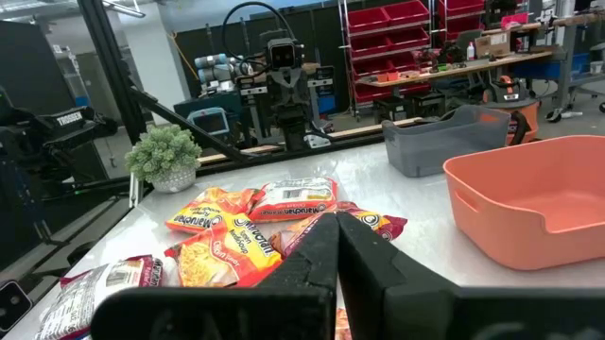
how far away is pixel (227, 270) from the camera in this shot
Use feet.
~1.1 feet
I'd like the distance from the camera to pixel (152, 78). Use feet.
~13.7 feet
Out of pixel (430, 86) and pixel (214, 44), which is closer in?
pixel (430, 86)
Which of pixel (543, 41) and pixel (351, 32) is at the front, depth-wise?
pixel (543, 41)
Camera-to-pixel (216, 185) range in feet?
~2.2 feet
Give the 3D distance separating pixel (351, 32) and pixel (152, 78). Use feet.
~9.1 feet
